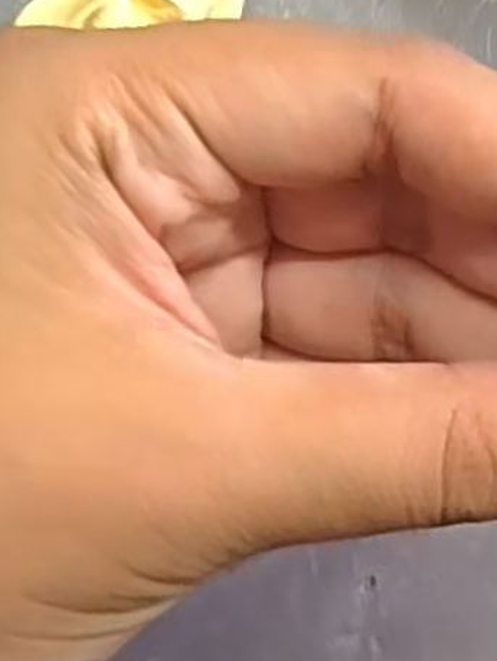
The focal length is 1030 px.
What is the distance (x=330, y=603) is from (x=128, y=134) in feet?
0.39

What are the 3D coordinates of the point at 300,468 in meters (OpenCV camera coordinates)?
(0.005, 0.014, 0.109)

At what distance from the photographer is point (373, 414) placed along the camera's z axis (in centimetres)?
10.9

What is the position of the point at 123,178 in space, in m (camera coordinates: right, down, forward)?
(-0.013, -0.016, 0.110)

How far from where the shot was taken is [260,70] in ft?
0.35

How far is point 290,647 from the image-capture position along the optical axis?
7.87 inches

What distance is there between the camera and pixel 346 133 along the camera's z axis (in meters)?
0.11

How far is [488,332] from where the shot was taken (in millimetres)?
125

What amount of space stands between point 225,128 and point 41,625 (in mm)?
55

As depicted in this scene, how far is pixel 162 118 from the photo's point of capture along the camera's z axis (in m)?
0.11

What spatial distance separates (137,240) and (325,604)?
0.11m

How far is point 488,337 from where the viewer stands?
12.5 centimetres

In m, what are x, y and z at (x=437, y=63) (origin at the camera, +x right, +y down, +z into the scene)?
(0.020, -0.029, 0.107)

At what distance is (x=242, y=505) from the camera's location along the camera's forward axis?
10.9cm

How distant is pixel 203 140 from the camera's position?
109 millimetres

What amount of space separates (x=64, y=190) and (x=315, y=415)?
36 millimetres

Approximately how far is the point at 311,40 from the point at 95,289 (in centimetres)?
3.6
